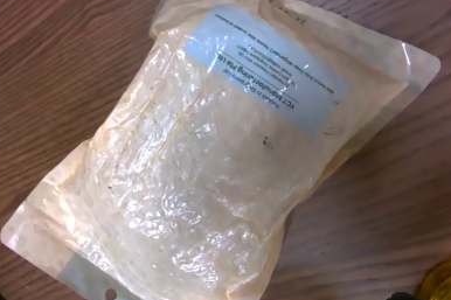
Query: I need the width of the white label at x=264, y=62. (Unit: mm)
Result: 31 mm
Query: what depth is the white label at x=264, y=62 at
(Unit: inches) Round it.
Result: 7 in
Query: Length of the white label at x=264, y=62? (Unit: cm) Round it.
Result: 8 cm
